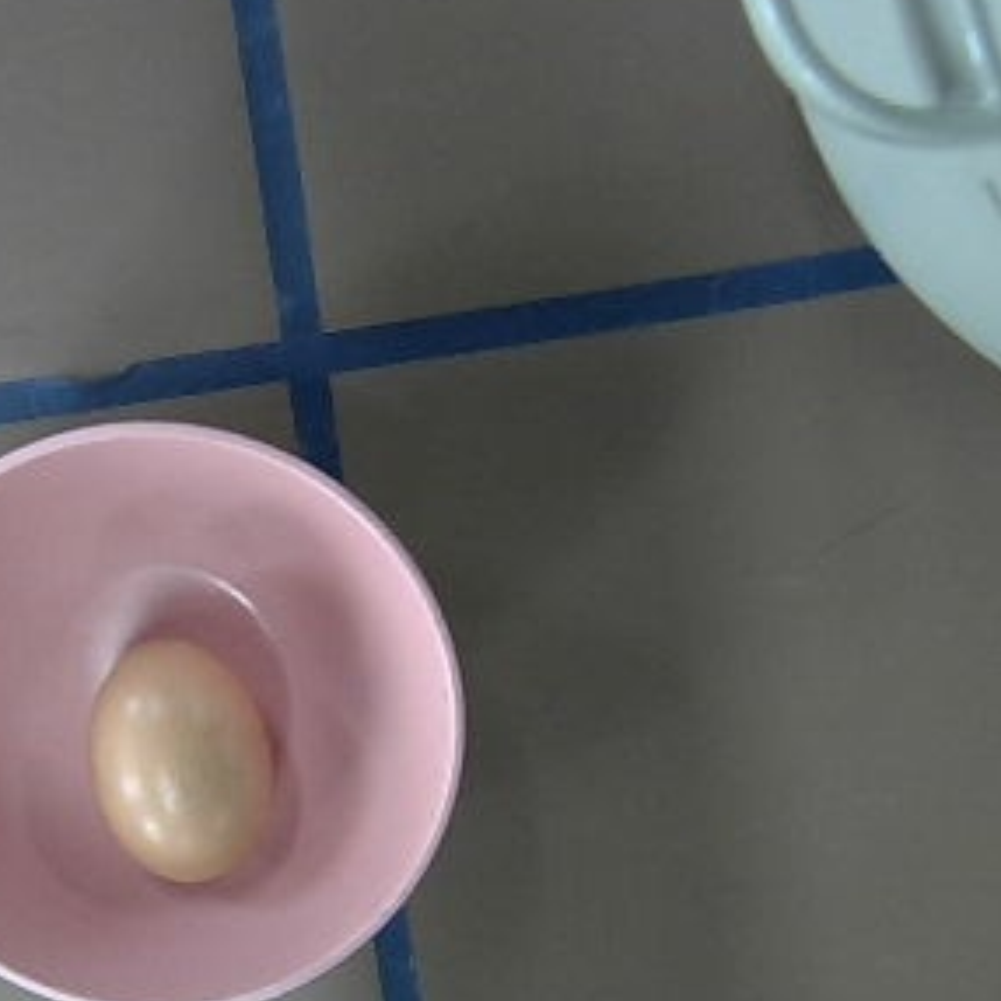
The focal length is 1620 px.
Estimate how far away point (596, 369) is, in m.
0.386
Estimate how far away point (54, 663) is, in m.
0.395
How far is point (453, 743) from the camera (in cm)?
35.1
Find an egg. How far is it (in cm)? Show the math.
Pixel: (180, 761)
Endpoints: (183, 642), (183, 883)
Span in the image = 883 - 642 = 241 px
Physical span ~ 5.7 cm
Depth = focal length * physical span / span in the image = 1620 * 5.7 / 241 = 38.3 cm
